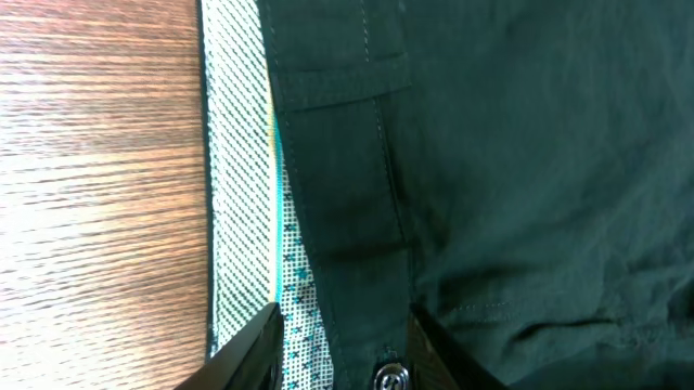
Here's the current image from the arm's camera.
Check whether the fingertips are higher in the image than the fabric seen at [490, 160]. no
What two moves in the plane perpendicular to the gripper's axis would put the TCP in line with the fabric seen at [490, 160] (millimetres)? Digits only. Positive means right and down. [61, -20]
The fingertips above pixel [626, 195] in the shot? no
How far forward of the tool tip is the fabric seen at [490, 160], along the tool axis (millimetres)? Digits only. 69
